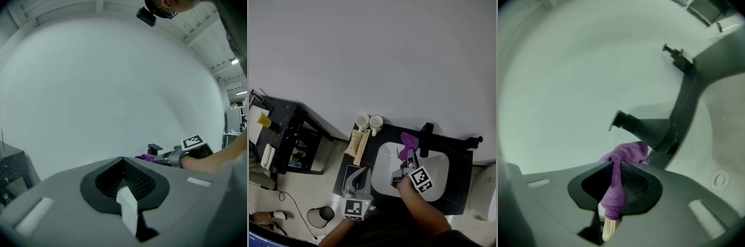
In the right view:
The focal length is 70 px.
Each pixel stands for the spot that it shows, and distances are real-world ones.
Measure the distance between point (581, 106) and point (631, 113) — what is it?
0.174 m

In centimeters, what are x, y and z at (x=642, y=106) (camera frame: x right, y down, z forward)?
(7.5, -6.1, 25.3)

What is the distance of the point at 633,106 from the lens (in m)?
0.250

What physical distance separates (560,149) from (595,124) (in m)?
0.204

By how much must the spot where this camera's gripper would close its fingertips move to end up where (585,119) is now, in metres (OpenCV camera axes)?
(-0.112, -0.067, 0.134)

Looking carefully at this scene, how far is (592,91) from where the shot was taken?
0.228 meters

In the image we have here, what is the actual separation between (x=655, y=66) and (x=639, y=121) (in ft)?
0.820

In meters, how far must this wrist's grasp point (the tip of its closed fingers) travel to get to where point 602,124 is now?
0.160

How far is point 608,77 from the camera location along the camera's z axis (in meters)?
0.226

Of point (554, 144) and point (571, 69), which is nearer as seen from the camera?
point (571, 69)

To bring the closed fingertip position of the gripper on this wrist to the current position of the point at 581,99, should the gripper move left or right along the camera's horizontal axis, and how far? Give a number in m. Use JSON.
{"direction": "left", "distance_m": 0.128}

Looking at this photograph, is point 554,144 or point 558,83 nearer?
point 558,83

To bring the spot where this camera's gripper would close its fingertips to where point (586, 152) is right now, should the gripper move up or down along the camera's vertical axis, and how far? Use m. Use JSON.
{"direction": "down", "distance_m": 0.062}

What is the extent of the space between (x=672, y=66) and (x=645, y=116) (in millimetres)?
275

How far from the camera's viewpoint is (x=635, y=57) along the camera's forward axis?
0.224m

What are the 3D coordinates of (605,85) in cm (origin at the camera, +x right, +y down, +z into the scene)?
(-5.4, -12.8, 23.0)

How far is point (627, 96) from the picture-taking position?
0.243 metres

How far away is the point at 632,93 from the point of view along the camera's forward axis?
0.799 ft

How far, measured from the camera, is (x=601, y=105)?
0.239 m

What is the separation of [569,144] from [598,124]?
0.504 feet

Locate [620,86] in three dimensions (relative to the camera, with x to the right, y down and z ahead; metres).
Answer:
(-0.002, -0.127, 0.236)

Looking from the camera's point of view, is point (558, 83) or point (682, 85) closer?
point (558, 83)

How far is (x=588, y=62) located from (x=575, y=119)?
8.71 inches

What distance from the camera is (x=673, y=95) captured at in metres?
0.259

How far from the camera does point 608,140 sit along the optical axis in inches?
10.24
